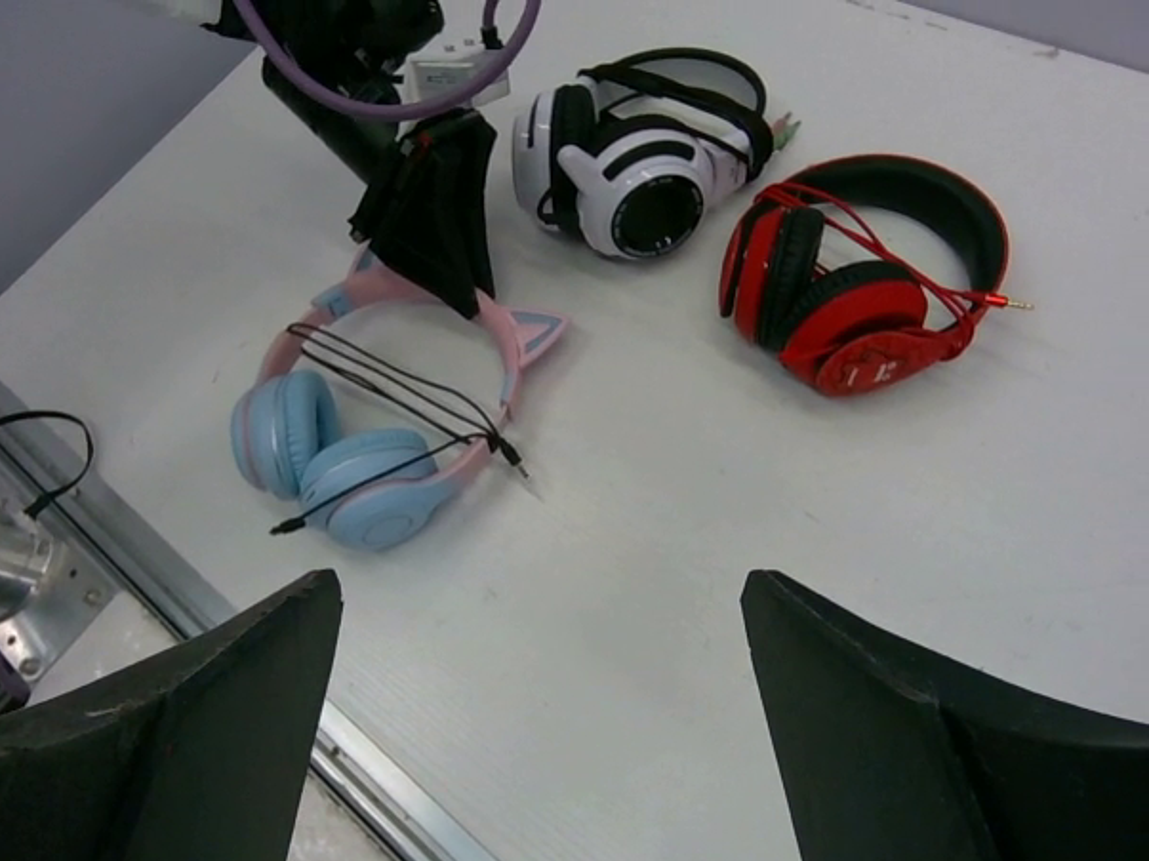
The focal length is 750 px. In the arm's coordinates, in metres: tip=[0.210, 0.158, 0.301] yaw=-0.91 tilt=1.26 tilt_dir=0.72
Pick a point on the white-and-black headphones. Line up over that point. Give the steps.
White-and-black headphones: pixel (625, 185)
Where the gripper would land: (654, 716)
Offset right in the image ~ 0.010 m, ignoring height (the point only appears left of the landing spot because of the viewpoint)
Offset up in the image ~ 0.315 m
Image right, in the arm's axes = (cos(yaw), sin(yaw)) = (cos(-0.91), sin(-0.91)) = (0.614, -0.790)
Image up, in the arm's axes = (-sin(yaw), cos(yaw)) = (0.790, 0.614)
Move = offset right * image right + offset up * image up = 0.010 * (0.614, -0.790) + 0.315 * (0.790, 0.614) = (0.255, 0.186) m
Goal = tip + move = (0.210, 0.158) + (0.255, 0.186) = (0.465, 0.344) m
Distance to move = sqrt(0.255**2 + 0.186**2) = 0.316 m
Lined up already (within 0.02 m)? 0.316 >= 0.02, so no
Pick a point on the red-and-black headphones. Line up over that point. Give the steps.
Red-and-black headphones: pixel (846, 328)
Where the gripper would land: (654, 716)
Offset right in the image ~ 0.127 m
Offset up in the image ~ 0.198 m
Image right, in the arm's axes = (cos(yaw), sin(yaw)) = (cos(-0.91), sin(-0.91)) = (0.614, -0.790)
Image up, in the arm's axes = (-sin(yaw), cos(yaw)) = (0.790, 0.614)
Move = offset right * image right + offset up * image up = 0.127 * (0.614, -0.790) + 0.198 * (0.790, 0.614) = (0.234, 0.021) m
Goal = tip + move = (0.210, 0.158) + (0.234, 0.021) = (0.444, 0.179) m
Distance to move = sqrt(0.234**2 + 0.021**2) = 0.235 m
Lined up already (within 0.02 m)? 0.235 >= 0.02, so no
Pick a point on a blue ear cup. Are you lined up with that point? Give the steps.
Blue ear cup: pixel (282, 420)
Where the gripper would land: (654, 716)
Offset right in the image ~ -0.211 m
Offset up in the image ~ 0.174 m
Image right, in the arm's axes = (cos(yaw), sin(yaw)) = (cos(-0.91), sin(-0.91)) = (0.614, -0.790)
Image up, in the arm's axes = (-sin(yaw), cos(yaw)) = (0.790, 0.614)
Move = offset right * image right + offset up * image up = -0.211 * (0.614, -0.790) + 0.174 * (0.790, 0.614) = (0.008, 0.274) m
Goal = tip + move = (0.210, 0.158) + (0.008, 0.274) = (0.218, 0.432) m
Distance to move = sqrt(0.008**2 + 0.274**2) = 0.274 m
Lined up (within 0.02 m)? 0.274 >= 0.02, so no
